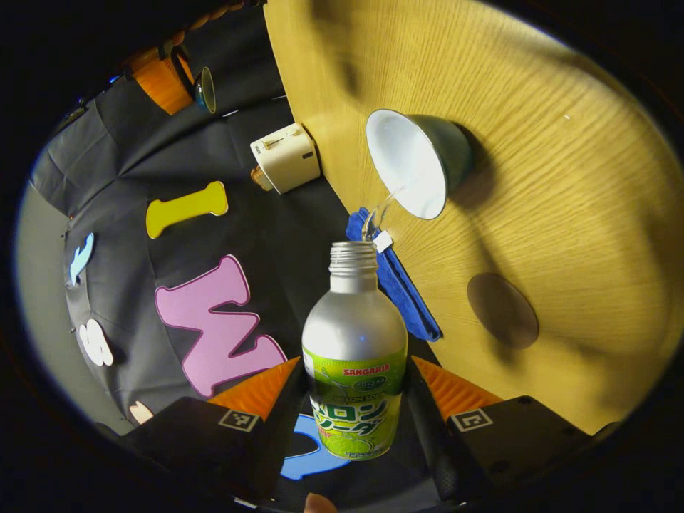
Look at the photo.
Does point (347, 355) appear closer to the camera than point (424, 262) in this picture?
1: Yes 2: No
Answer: 1
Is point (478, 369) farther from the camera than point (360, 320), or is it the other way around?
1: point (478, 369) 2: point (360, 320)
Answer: 1
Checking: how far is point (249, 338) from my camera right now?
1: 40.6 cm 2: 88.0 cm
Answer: 1
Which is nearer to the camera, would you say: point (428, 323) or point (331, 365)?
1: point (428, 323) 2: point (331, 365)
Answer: 2
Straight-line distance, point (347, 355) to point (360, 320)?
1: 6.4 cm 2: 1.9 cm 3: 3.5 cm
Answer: 2
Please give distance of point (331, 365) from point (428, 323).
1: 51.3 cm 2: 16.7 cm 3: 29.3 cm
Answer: 3
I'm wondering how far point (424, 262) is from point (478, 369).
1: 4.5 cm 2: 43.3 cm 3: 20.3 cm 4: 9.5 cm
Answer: 3
